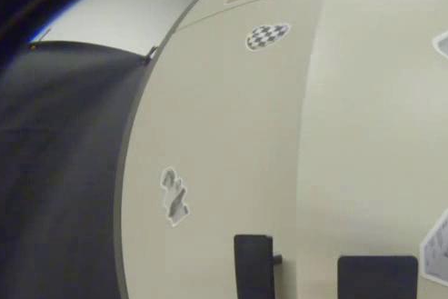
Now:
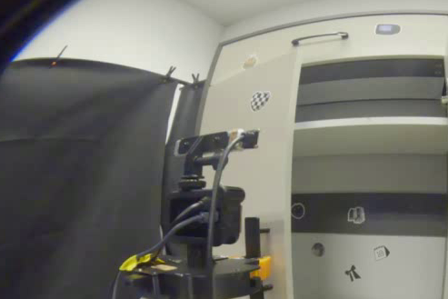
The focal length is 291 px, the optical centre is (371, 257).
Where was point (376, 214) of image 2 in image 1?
hidden
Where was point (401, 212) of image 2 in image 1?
out of view
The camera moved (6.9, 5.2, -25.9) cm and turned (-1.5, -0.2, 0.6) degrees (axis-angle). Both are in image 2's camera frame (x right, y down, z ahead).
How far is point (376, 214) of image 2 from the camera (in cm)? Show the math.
In image 1: hidden, so can't triangulate
Depth ≈ 79.9 cm
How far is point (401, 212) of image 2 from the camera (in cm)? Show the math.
In image 1: out of view, so can't triangulate
Depth ≈ 78.5 cm
